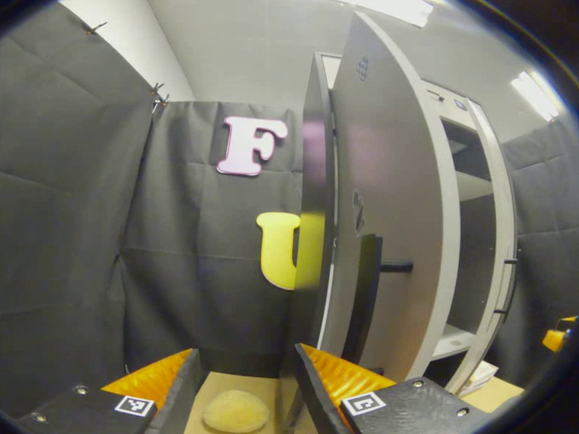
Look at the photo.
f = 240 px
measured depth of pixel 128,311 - 63.0 cm
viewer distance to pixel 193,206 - 75.8 cm
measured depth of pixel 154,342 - 63.3 cm
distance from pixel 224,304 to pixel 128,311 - 36.8 cm
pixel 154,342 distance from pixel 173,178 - 70.4 cm
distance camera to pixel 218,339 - 69.1 cm
